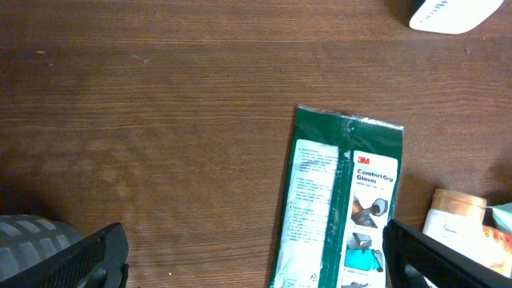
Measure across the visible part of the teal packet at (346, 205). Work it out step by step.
Physical size ≈ 13.1 cm
Edges: (284, 196), (391, 212)
Size in pixels = sqrt((391 - 284)^2 + (212 - 196)^2) = 108 px
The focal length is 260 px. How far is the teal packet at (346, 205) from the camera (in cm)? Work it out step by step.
Distance from the camera = focal length * physical size / size in pixels = 260 * 13.1 / 108 = 31.5 cm
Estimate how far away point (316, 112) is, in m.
0.332
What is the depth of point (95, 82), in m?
0.317
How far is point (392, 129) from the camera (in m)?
0.334
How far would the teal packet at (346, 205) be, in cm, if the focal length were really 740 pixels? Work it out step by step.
Distance from the camera = focal length * physical size / size in pixels = 740 * 13.1 / 108 = 89.8 cm
